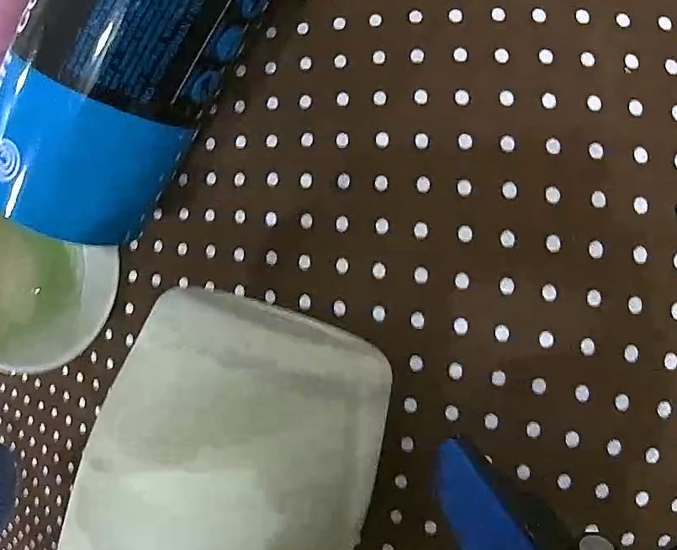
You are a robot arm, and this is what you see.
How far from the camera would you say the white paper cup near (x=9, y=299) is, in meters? Close to 0.152 m.
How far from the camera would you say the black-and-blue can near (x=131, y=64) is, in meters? Close to 0.112 m.
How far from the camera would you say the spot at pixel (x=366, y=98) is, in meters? Close to 0.141 m.
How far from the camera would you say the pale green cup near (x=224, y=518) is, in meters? Close to 0.098 m.
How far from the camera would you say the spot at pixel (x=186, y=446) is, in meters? Close to 0.100 m.
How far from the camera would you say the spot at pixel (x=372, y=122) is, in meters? Close to 0.141 m.
